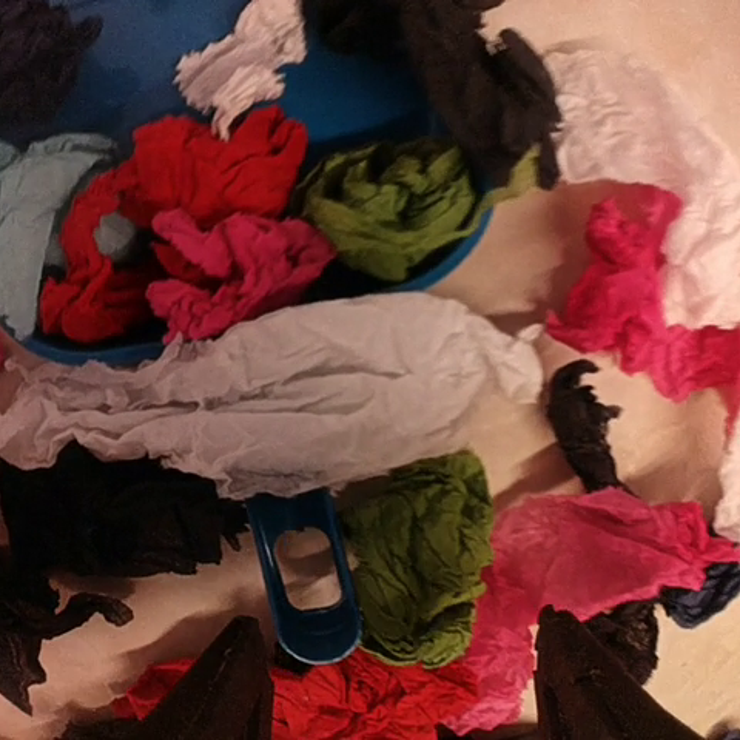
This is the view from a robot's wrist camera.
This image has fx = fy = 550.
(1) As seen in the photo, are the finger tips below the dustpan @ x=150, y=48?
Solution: yes
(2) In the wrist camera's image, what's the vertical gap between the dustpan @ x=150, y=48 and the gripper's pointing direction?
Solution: 4.4 inches up
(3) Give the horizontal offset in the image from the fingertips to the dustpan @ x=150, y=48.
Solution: 2.5 inches left
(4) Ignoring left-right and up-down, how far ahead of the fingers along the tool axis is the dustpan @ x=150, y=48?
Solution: 2.9 inches
